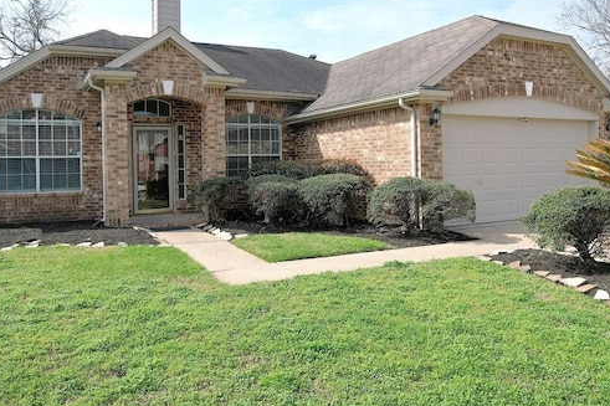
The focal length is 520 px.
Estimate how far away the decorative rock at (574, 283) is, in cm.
662.7
